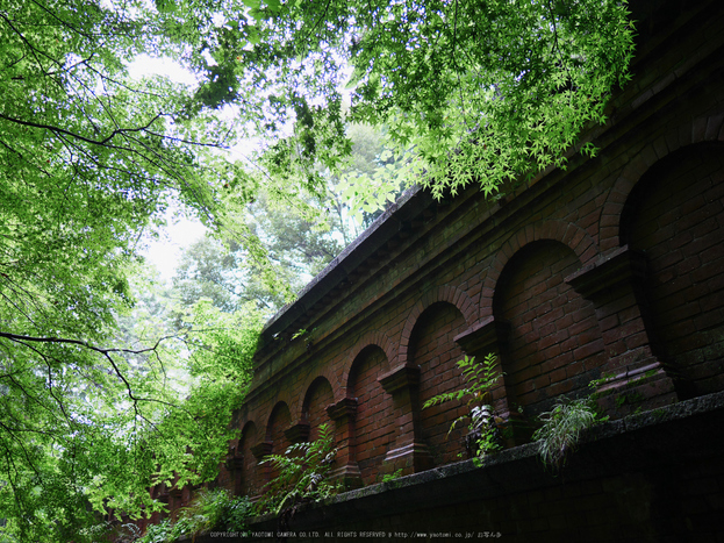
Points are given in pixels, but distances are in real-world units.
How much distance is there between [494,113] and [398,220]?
9.67ft

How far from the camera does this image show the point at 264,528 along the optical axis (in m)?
7.65

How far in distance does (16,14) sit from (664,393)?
6666 mm

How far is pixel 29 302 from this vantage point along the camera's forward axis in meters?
7.24

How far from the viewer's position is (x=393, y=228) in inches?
271

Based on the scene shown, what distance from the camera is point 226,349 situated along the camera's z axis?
1013cm

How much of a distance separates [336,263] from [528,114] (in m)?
4.62

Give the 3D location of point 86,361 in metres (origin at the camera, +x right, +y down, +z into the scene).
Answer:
(-3.95, 1.28, 6.93)

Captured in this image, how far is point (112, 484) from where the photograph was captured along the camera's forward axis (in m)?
8.09

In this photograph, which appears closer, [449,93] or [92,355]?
[449,93]

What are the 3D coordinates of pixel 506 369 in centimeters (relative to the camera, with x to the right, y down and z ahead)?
(146, 99, 497)

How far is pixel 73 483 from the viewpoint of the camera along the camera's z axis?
286 inches

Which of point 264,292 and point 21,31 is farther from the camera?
point 264,292

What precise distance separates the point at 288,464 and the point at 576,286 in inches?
225

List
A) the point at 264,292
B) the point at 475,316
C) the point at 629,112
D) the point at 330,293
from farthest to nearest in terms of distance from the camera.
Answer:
1. the point at 264,292
2. the point at 330,293
3. the point at 475,316
4. the point at 629,112

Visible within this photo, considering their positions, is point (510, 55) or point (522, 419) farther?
point (522, 419)

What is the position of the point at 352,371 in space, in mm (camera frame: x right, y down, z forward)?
(-146, 1536, 7479)

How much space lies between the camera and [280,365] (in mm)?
9650

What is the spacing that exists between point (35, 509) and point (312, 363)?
15.4ft

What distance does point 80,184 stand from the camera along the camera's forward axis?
571 cm

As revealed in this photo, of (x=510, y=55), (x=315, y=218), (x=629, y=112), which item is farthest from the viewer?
(x=315, y=218)

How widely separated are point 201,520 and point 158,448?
255 cm

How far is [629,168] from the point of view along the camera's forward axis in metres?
4.28
